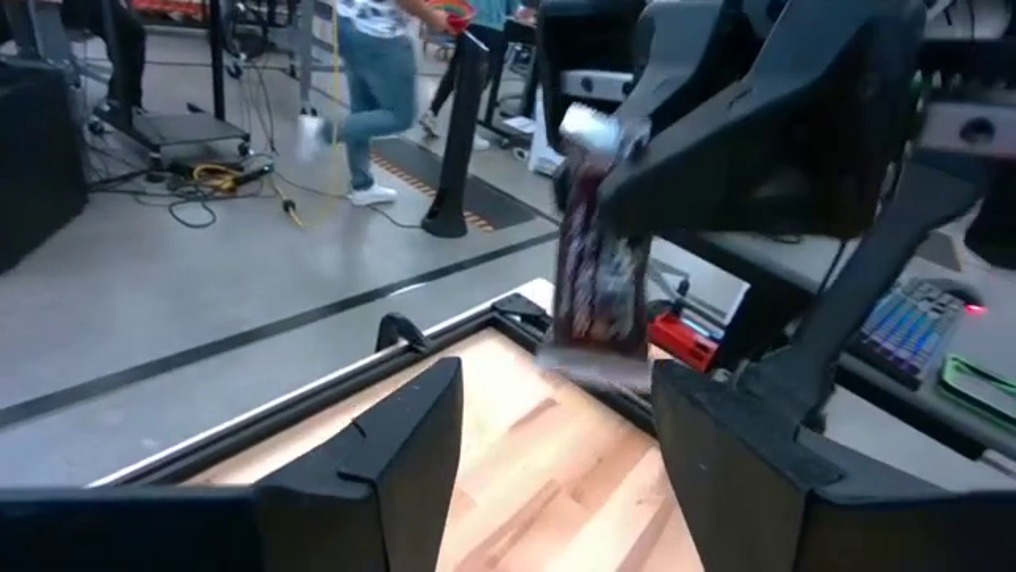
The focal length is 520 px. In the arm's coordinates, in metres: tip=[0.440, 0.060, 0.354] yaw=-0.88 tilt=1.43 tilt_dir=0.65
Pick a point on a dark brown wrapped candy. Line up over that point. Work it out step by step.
Dark brown wrapped candy: at (602, 286)
Going straight down, the gripper lands: below the picture
Offset right in the picture ≈ 0.006 m
Offset up in the picture ≈ 0.016 m
Picture right, in the arm's axes = (cos(yaw), sin(yaw)) = (cos(-0.88), sin(-0.88)) = (0.637, -0.771)
Picture up, in the arm's axes = (-sin(yaw), cos(yaw)) = (0.771, 0.637)
Move = offset right × picture right + offset up × picture up = 0.006 × (0.637, -0.771) + 0.016 × (0.771, 0.637) = (0.016, 0.006) m
New position = tip + move = (0.440, 0.060) + (0.016, 0.006) = (0.456, 0.066) m
Length of the move = √(0.016² + 0.006²) = 0.017 m
Lined up already (within 0.02 m)? 0.017 < 0.02, so yes
